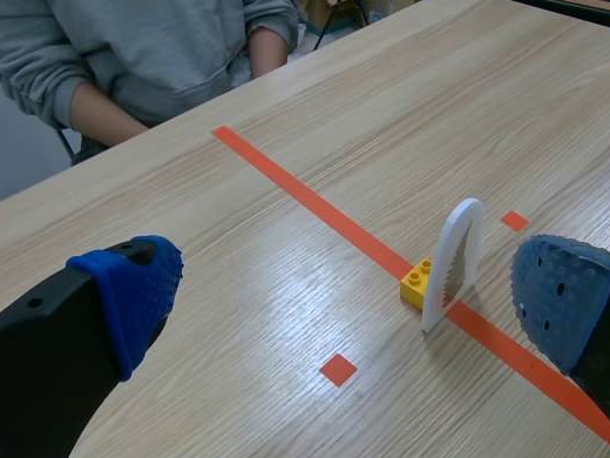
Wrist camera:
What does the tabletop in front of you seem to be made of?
It seems to be made of light-coloured wood or a wood-look laminate.
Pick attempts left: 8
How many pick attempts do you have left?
I have 8 pick attempts left.
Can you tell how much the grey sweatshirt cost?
No, I can't tell its price from the photo.
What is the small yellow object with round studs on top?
It looks like a toy building brick.
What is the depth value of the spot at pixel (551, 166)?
about 0.44 m
